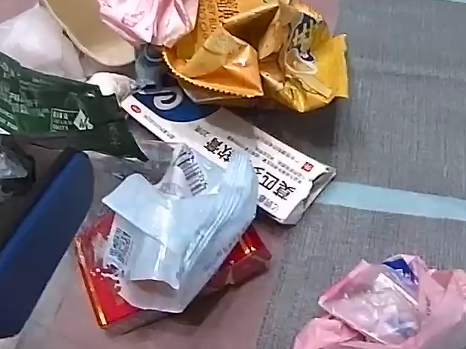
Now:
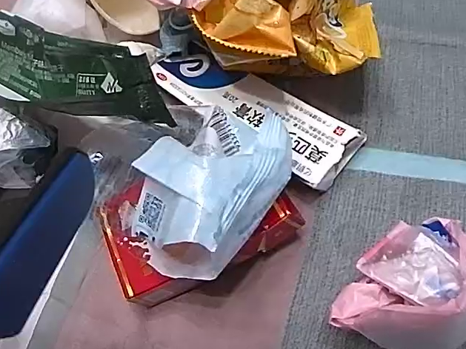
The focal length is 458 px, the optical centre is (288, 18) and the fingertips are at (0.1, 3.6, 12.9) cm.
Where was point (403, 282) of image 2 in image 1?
[363, 319]
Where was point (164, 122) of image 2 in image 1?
[136, 157]
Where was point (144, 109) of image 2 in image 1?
[116, 145]
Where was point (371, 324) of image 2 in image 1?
out of view
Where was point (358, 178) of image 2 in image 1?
[327, 212]
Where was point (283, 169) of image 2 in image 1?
[247, 208]
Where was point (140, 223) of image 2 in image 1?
[111, 256]
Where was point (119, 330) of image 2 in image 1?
out of view
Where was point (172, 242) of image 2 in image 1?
[138, 279]
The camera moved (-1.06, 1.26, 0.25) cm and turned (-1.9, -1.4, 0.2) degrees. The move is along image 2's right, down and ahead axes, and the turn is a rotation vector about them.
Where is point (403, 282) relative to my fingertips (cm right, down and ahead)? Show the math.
Same point in image 1: (363, 319)
Lens distortion: too large to triangulate
Depth by eye ~ 15.2 cm
Right of the camera ~ 4.4 cm
Down from the camera ~ 10.2 cm
From the fingertips = (right, down, depth) - fingertips = (4.4, 10.2, 15.2) - (0.1, 3.6, 12.9) = (4.3, 6.6, 2.3) cm
Between the fingers? no
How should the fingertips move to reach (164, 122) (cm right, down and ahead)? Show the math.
Same point in image 1: (136, 157)
Lens distortion: too large to triangulate
Depth by eye ~ 22.1 cm
Right of the camera ~ -6.3 cm
Down from the camera ~ 5.2 cm
From the fingertips = (right, down, depth) - fingertips = (-6.3, 5.2, 22.1) - (0.1, 3.6, 12.9) = (-6.4, 1.6, 9.2) cm
Between the fingers? no
